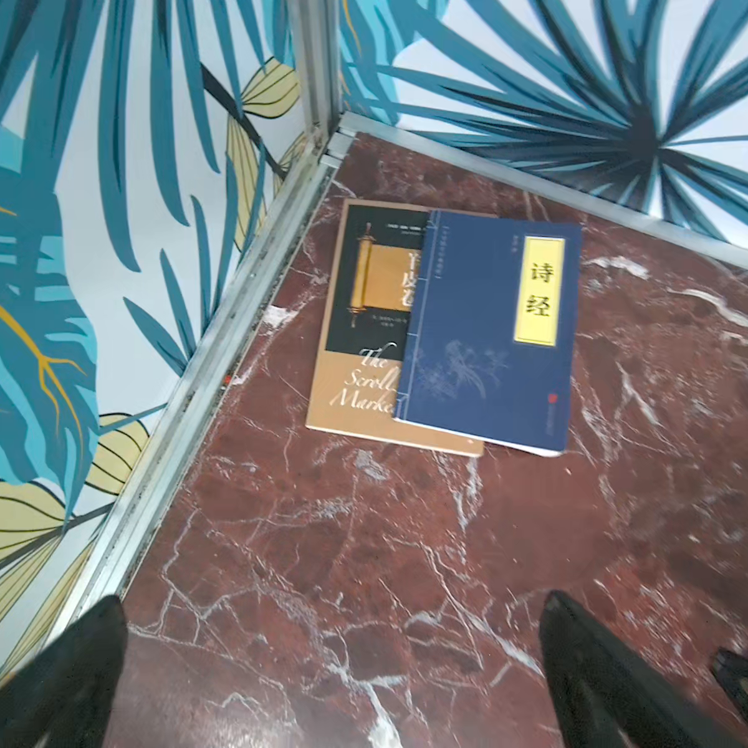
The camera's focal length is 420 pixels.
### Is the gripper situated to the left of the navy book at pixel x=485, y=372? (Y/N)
Y

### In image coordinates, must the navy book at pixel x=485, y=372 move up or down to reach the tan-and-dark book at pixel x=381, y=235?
up

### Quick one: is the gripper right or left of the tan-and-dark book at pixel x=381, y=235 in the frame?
left

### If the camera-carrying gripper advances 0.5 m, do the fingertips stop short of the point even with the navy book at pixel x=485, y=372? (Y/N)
N

